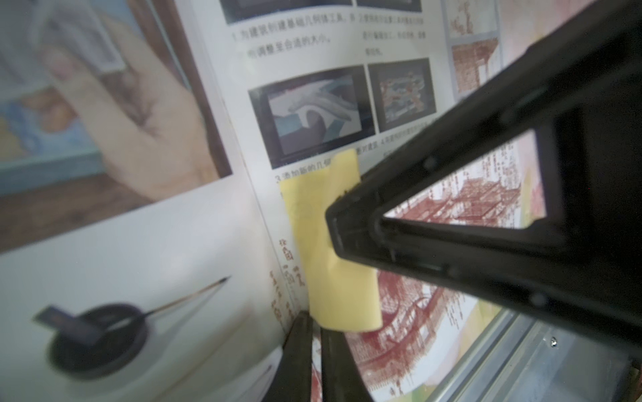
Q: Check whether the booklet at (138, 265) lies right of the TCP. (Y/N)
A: N
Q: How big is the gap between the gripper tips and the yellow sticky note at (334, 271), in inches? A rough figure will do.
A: It's 1 in.
